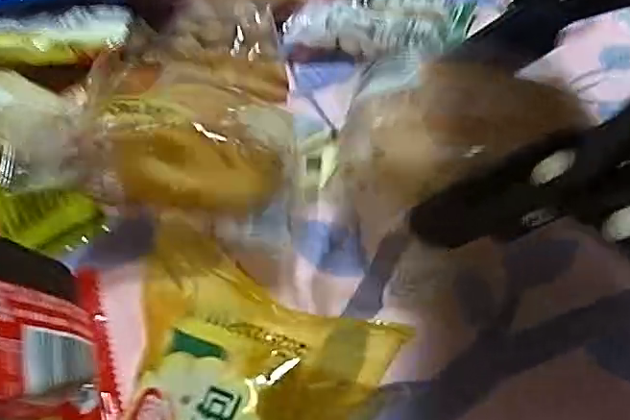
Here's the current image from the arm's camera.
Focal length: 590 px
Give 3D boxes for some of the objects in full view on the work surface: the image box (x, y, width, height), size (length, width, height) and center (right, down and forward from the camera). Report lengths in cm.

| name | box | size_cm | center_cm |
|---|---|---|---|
| yellow packaged bread | [99, 64, 194, 153] | [5.3, 3.7, 4.8] | [-3.5, -1.3, 18.6] |

